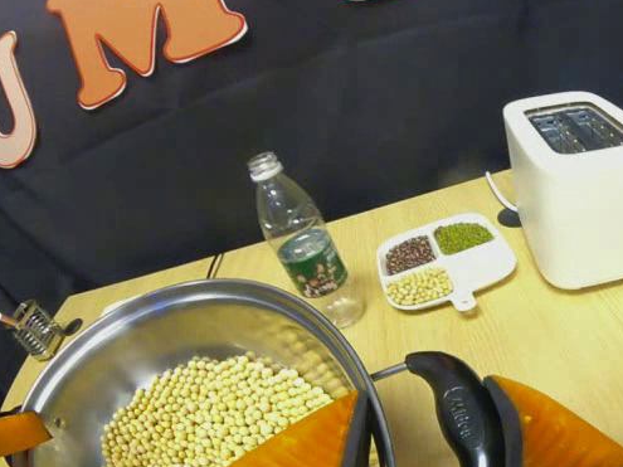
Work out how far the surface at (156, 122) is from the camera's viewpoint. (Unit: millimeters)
Its depth is about 657 mm.
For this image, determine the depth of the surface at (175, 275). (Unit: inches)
28.6 in from the camera.
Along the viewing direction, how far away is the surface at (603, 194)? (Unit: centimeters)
The surface at (603, 194) sits about 25.7 cm away.
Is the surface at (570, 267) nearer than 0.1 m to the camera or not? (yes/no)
no
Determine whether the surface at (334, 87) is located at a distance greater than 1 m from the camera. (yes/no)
no
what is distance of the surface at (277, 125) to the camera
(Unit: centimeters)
It's about 65.7 cm away.
